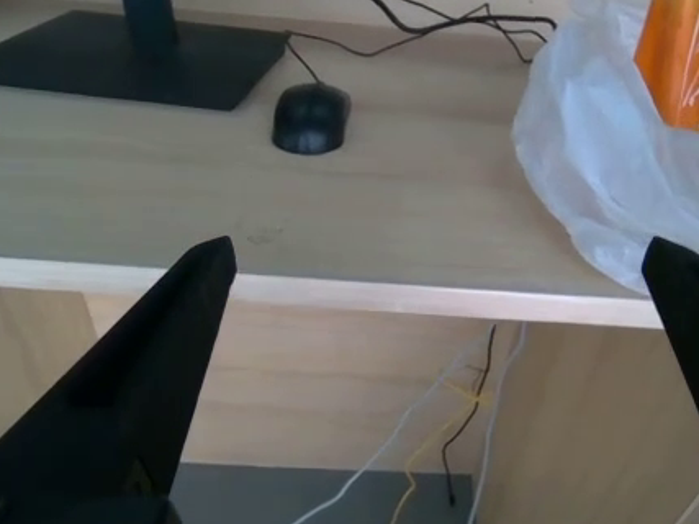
does the point at (228, 49) exceed 9 inches in distance from the camera
Return a boolean.
True
Estimate depth: the point at (454, 449).
41.4 inches
Is the distance from the camera to the point at (418, 79) greater than the distance to the point at (331, 359)? Return a boolean.
False
Based on this photo, what's the distance between the point at (329, 99) and the point at (454, 449)?
34.1 inches
camera distance: the point at (318, 66) less than the point at (329, 99)? Return a boolean.
False
What's the camera depth reading for the point at (331, 462)?
44.1 inches
